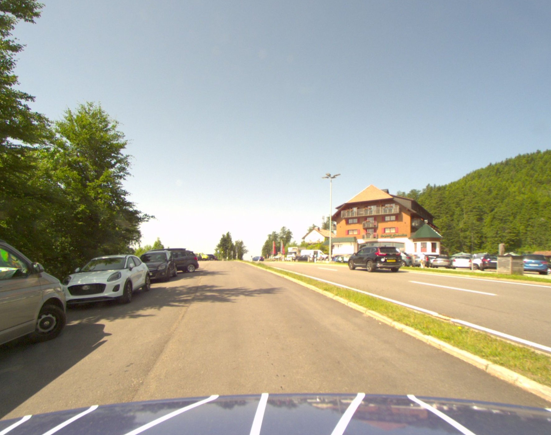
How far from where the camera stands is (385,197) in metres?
69.1

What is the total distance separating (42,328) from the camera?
4.78 metres

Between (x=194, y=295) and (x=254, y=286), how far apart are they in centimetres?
287

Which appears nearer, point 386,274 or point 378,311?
point 378,311

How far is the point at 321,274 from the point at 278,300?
9.15 metres

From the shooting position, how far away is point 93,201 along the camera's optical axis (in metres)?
14.4

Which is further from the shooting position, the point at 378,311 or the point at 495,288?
the point at 495,288

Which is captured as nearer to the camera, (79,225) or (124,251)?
(79,225)

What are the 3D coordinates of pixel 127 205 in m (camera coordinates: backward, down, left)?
(-15.62, -0.62, 8.18)

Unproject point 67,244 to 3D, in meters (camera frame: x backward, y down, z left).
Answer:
(-12.18, 1.23, 9.18)

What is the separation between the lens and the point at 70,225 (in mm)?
13078

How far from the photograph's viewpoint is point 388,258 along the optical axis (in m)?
16.2

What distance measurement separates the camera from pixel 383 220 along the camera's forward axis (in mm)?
70439

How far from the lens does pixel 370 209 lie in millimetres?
78593

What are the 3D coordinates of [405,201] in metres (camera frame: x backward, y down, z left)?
(-69.13, -3.46, -30.61)

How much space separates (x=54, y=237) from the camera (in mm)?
14217

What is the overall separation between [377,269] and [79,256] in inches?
665

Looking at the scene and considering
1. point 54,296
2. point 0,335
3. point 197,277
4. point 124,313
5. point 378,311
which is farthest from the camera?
point 197,277

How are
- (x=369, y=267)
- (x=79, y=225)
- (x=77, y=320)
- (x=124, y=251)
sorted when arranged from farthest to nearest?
(x=124, y=251)
(x=369, y=267)
(x=79, y=225)
(x=77, y=320)

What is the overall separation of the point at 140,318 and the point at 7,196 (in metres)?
5.38

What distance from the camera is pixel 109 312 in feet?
25.7

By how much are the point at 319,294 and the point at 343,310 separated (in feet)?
7.43

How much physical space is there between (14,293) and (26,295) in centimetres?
19
